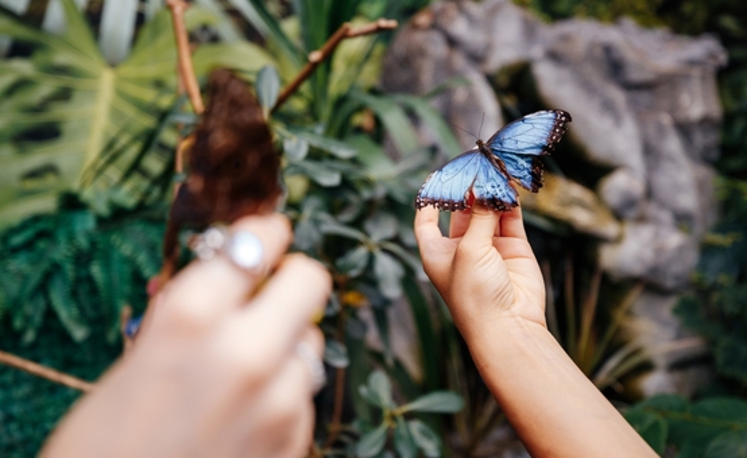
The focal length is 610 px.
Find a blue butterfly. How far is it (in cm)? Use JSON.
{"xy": [496, 166], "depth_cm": 37.4}
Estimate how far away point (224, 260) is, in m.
0.255
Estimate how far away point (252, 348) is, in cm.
24.6
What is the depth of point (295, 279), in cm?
26.6
